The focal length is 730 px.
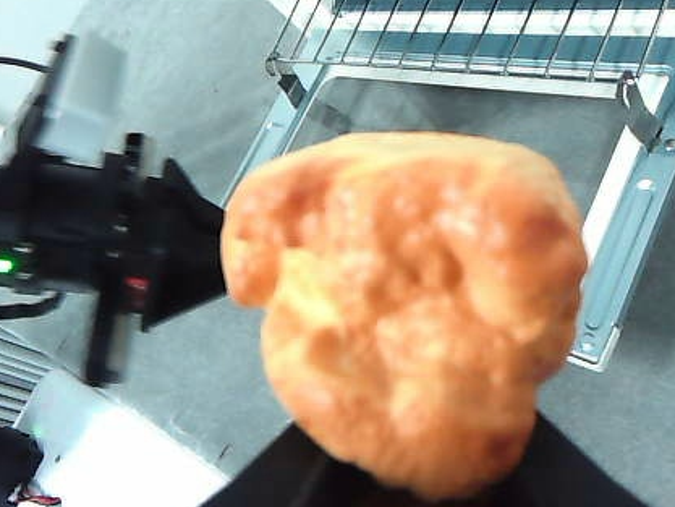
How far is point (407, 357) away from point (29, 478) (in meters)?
0.563

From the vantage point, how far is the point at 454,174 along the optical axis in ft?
0.265

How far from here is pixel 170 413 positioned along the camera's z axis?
1.668ft

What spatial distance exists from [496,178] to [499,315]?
1.5cm

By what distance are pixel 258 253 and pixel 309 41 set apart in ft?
1.581

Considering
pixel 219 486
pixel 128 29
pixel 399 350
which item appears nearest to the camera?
pixel 399 350

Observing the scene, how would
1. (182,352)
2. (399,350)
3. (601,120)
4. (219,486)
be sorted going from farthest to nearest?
(182,352) → (219,486) → (601,120) → (399,350)

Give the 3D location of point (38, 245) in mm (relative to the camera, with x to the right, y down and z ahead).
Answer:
(-130, -4, 337)

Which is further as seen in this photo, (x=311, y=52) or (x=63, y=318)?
(x=63, y=318)

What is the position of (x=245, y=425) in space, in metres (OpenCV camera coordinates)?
(-0.056, 0.105, 0.462)

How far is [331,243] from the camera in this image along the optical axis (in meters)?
0.082

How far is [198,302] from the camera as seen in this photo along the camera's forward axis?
1.222 ft

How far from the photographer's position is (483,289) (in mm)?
77

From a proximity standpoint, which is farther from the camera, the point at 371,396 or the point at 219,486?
the point at 219,486

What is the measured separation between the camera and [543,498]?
0.080 meters

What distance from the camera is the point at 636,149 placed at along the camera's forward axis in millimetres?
324

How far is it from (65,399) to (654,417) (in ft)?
1.450

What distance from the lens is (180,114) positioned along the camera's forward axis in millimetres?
661

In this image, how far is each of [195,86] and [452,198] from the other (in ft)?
2.035

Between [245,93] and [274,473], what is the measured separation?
55.4 centimetres

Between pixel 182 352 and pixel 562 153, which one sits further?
pixel 182 352

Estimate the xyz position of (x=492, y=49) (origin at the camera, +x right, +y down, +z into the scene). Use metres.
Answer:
(0.090, -0.119, 0.413)

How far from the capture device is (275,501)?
8.2 centimetres
